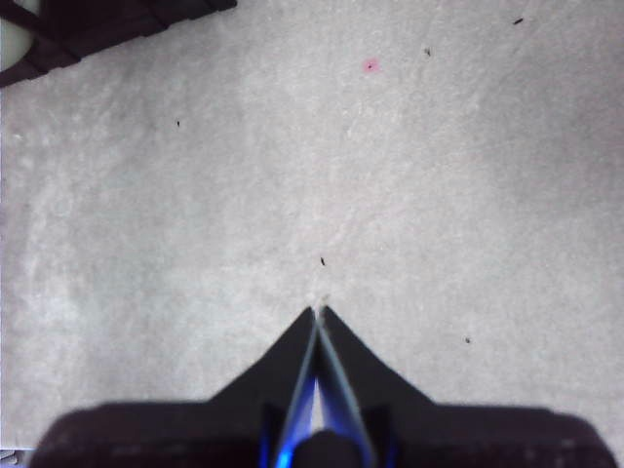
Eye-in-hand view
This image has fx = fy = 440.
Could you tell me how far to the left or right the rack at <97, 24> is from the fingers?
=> 18.0 cm left
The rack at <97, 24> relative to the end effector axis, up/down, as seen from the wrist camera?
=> 10.0 cm up
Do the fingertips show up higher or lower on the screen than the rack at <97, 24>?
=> lower
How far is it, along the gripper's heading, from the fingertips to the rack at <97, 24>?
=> 28.1 cm
